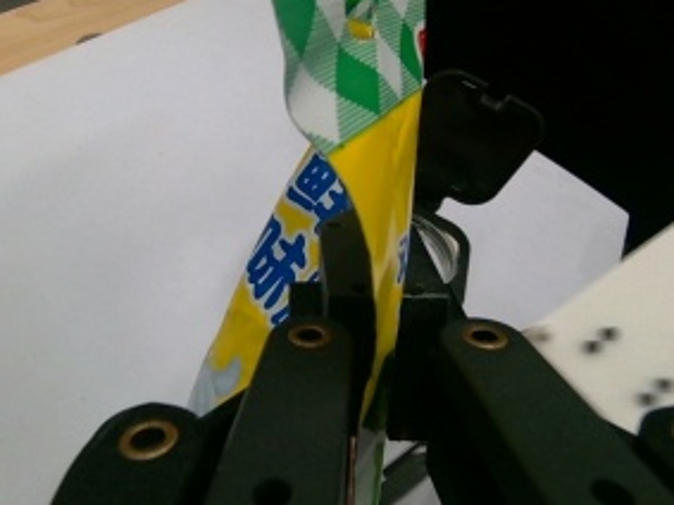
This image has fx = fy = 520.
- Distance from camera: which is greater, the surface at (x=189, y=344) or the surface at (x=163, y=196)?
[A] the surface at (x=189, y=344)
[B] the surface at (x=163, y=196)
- [B] the surface at (x=163, y=196)
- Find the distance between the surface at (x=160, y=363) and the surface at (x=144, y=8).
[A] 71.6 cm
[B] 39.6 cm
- [B] 39.6 cm
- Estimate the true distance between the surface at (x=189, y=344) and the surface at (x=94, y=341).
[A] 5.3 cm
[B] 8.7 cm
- [A] 5.3 cm
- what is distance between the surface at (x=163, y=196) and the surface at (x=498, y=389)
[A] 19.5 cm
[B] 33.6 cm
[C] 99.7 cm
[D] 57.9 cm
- [B] 33.6 cm
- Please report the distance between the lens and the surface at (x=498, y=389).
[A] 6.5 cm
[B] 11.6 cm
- [A] 6.5 cm
